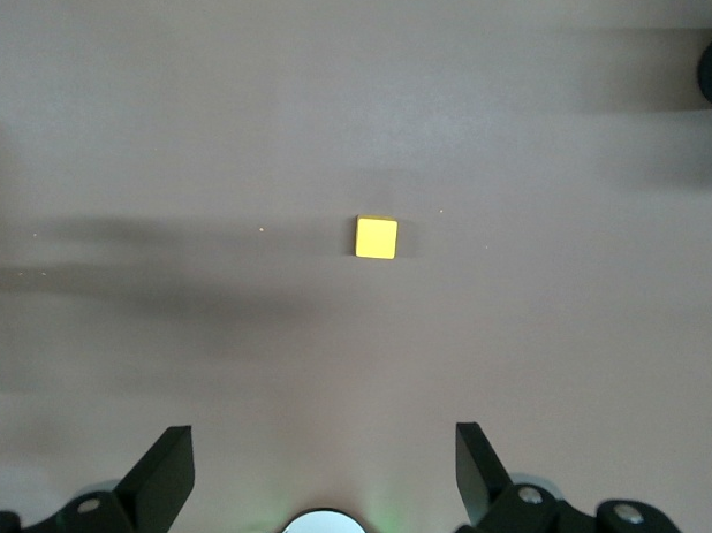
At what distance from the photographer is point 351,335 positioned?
64.9cm

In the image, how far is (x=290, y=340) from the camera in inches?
25.57

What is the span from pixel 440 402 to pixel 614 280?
309 millimetres

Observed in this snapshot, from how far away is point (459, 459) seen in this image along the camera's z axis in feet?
0.473

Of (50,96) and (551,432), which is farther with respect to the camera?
(551,432)

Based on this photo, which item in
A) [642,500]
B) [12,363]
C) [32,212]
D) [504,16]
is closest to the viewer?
[504,16]

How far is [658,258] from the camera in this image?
24.82 inches

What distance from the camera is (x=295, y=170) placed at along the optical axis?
597 millimetres

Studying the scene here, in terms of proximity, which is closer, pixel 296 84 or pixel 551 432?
pixel 296 84

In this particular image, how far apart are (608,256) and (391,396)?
37.4 cm

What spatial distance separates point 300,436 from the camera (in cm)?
68.6

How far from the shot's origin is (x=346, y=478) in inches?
27.69

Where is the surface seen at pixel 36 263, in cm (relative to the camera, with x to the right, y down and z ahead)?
(-44.8, -0.5, 61.8)

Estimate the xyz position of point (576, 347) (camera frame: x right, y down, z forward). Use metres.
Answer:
(0.328, 0.120, 0.659)

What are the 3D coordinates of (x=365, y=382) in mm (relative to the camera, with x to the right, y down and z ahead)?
(15, 174, 667)

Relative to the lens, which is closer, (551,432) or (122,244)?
(122,244)

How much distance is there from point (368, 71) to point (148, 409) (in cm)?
58.1

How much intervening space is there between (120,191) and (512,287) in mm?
558

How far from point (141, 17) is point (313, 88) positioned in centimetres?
22.9

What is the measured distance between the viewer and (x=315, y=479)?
0.703 m

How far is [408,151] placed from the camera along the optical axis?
0.593 m

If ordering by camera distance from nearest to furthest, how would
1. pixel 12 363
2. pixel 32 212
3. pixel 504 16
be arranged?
pixel 504 16 < pixel 32 212 < pixel 12 363
